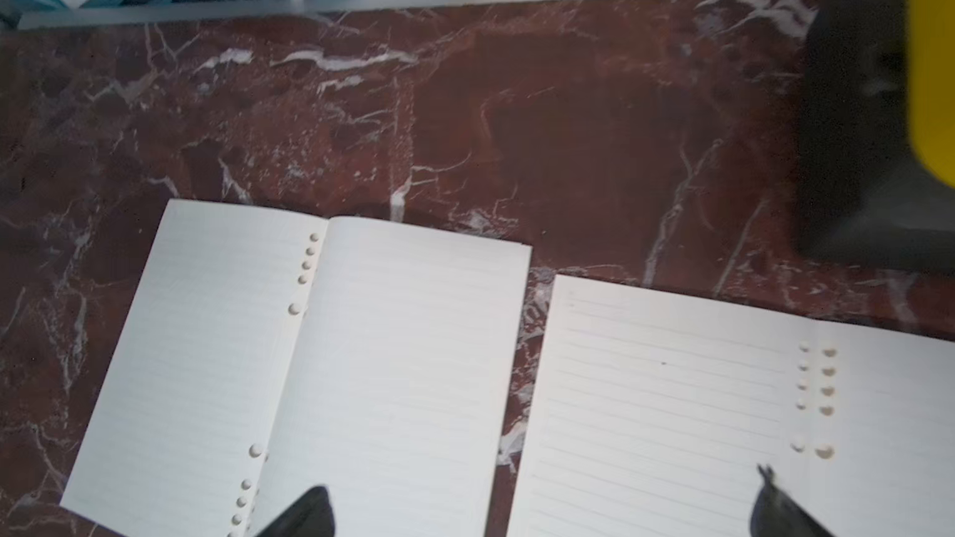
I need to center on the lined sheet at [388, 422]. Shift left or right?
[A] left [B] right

[A]

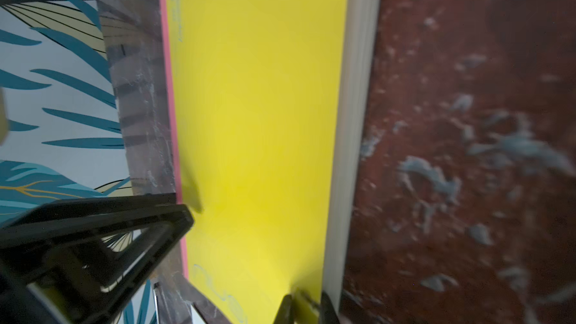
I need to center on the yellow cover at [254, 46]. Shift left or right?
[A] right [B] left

[B]

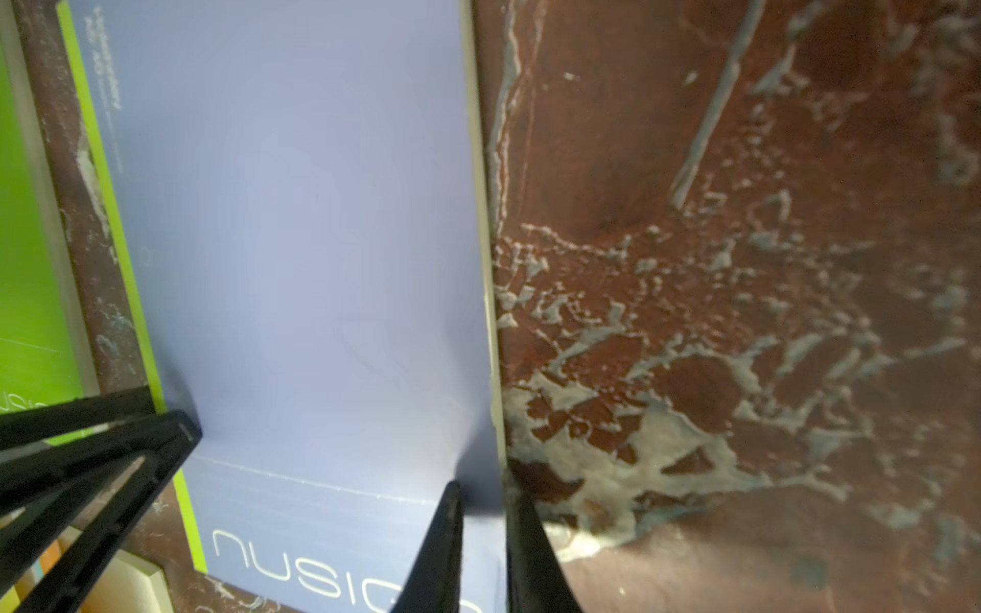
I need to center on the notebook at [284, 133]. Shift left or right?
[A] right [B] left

[B]

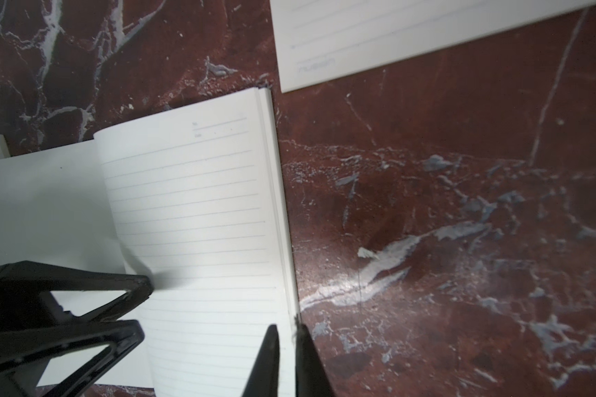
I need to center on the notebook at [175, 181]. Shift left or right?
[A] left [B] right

[A]

